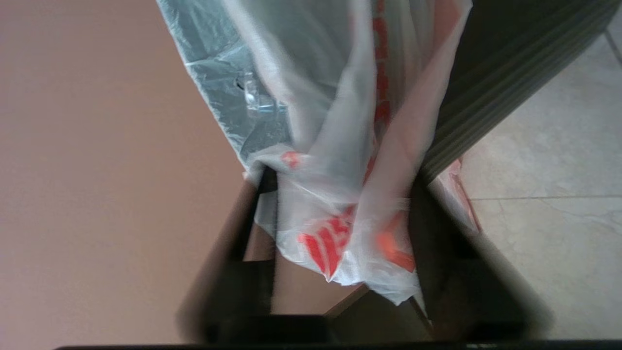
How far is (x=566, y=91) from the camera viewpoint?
29.2cm

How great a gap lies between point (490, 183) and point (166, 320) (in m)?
0.681

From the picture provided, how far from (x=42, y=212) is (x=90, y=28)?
42.1cm

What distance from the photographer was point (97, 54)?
27.95 inches

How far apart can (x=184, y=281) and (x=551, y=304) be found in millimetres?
682

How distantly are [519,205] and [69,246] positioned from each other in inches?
32.00

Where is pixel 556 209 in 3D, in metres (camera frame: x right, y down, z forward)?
(0.286, 0.040, 0.360)

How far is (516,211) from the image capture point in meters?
0.412

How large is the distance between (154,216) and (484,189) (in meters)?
0.657

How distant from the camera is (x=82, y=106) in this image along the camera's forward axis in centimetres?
68.8

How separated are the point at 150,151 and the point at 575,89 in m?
0.752

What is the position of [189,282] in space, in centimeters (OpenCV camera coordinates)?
(-27.5, 24.0, 70.5)

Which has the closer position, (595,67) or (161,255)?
(595,67)

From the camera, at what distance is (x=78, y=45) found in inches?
27.60

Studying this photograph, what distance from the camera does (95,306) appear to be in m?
0.636

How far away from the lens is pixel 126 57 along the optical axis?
72.7 cm

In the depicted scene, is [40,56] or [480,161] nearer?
[480,161]

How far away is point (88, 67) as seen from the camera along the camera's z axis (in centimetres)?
70.1

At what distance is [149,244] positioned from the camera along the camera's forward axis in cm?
69.1

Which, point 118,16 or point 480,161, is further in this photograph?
point 118,16

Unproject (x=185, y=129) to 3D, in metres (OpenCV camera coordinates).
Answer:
(-0.299, -0.111, 0.747)

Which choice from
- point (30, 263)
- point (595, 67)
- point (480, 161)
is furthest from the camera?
point (30, 263)

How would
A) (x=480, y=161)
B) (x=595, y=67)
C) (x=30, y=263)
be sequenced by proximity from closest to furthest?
(x=595, y=67) → (x=480, y=161) → (x=30, y=263)
